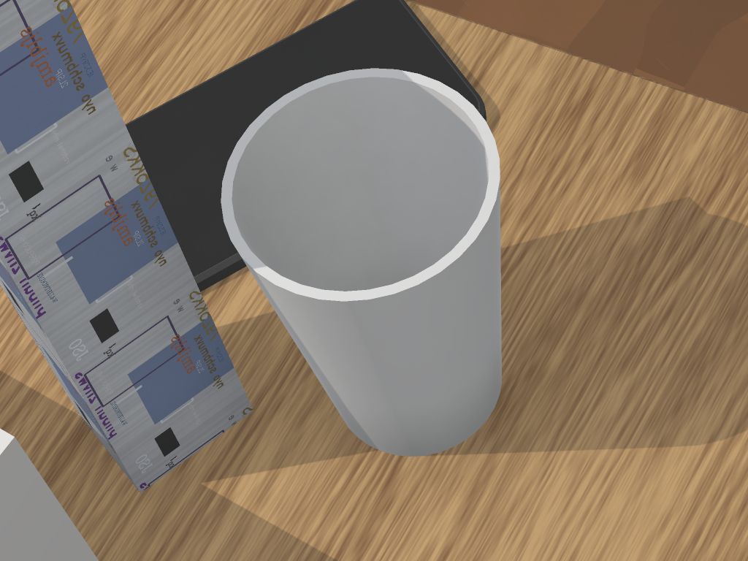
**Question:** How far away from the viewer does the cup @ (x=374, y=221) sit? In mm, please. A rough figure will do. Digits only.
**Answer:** 584

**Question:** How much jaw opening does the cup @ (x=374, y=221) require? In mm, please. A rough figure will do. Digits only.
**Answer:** 71

